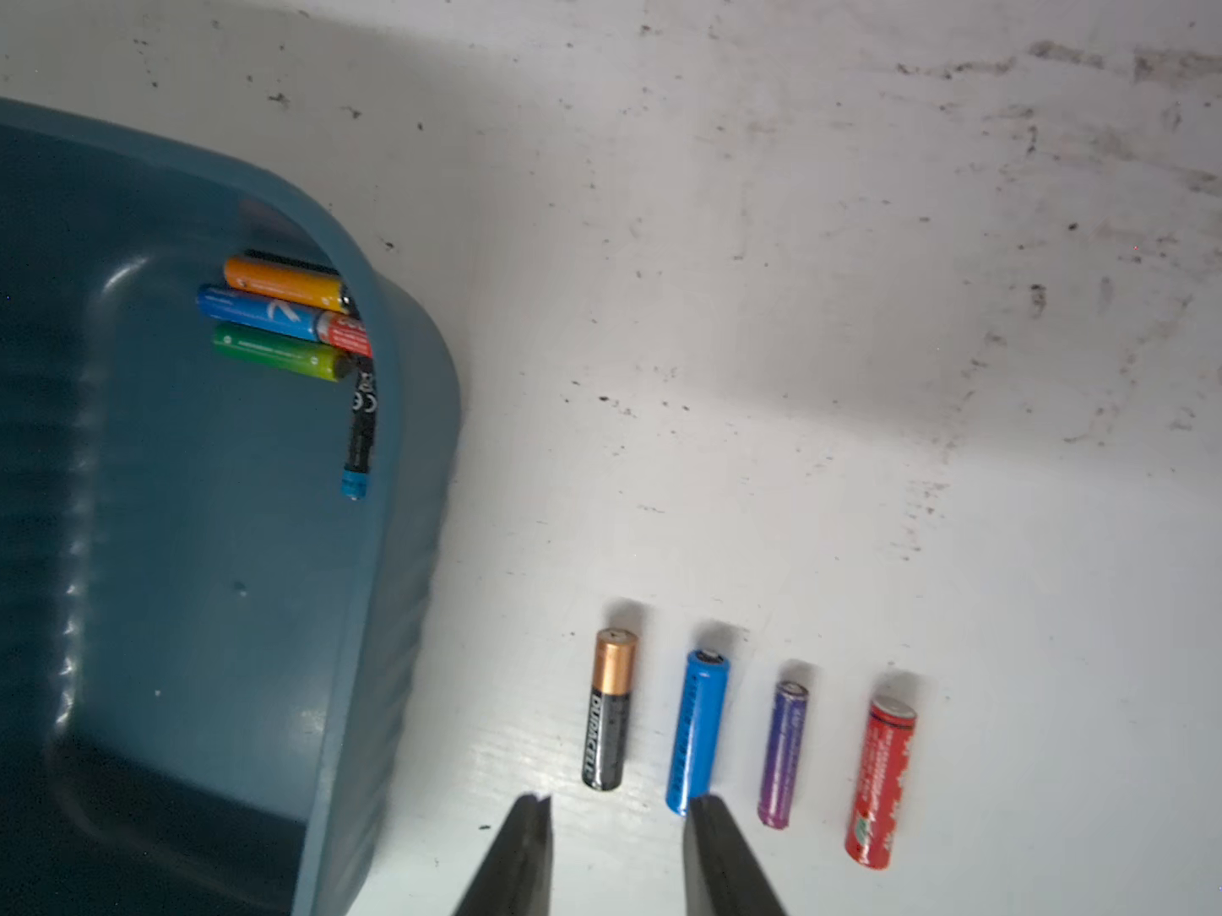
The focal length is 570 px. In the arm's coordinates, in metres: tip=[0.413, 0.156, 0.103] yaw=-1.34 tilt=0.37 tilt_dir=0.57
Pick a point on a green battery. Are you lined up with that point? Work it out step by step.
Green battery: at (244, 343)
Spot straight below the gripper: (641, 642)
Offset right in the image ≈ -0.132 m
Offset up in the image ≈ 0.089 m
Image right, in the arm's axes = (cos(yaw), sin(yaw)) = (cos(-1.34), sin(-1.34)) = (0.229, -0.973)
Image up, in the arm's axes = (-sin(yaw), cos(yaw)) = (0.973, 0.229)
Move = offset right × image right + offset up × image up = -0.132 × (0.229, -0.973) + 0.089 × (0.973, 0.229) = (0.056, 0.149) m
New position = tip + move = (0.413, 0.156) + (0.056, 0.149) = (0.469, 0.305) m
Distance to move = √(0.056² + 0.149²) = 0.159 m
Lined up (within 0.02 m)? 0.159 ≥ 0.02, so no
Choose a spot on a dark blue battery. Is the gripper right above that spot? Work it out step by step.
Dark blue battery: at (706, 666)
Spot straight below the gripper: (641, 642)
Offset right in the image ≈ 0.020 m
Offset up in the image ≈ -0.005 m
Image right, in the arm's axes = (cos(yaw), sin(yaw)) = (cos(-1.34), sin(-1.34)) = (0.229, -0.973)
Image up, in the arm's axes = (-sin(yaw), cos(yaw)) = (0.973, 0.229)
Move = offset right × image right + offset up × image up = 0.020 × (0.229, -0.973) + (-0.005) × (0.973, 0.229) = (0.000, -0.021) m
New position = tip + move = (0.413, 0.156) + (0.000, -0.021) = (0.413, 0.135) m
Distance to move = √(0.000² + (-0.021)²) = 0.021 m
Lined up (within 0.02 m)? 0.021 ≥ 0.02, so no
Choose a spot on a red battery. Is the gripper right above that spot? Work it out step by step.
Red battery: at (892, 719)
Spot straight below the gripper: (641, 642)
Offset right in the image ≈ 0.075 m
Offset up in the image ≈ -0.017 m
Image right, in the arm's axes = (cos(yaw), sin(yaw)) = (cos(-1.34), sin(-1.34)) = (0.229, -0.973)
Image up, in the arm's axes = (-sin(yaw), cos(yaw)) = (0.973, 0.229)
Move = offset right × image right + offset up × image up = 0.075 × (0.229, -0.973) + (-0.017) × (0.973, 0.229) = (0.001, -0.077) m
New position = tip + move = (0.413, 0.156) + (0.001, -0.077) = (0.414, 0.079) m
Distance to move = √(0.001² + (-0.077)²) = 0.077 m
Lined up (within 0.02 m)? 0.077 ≥ 0.02, so no
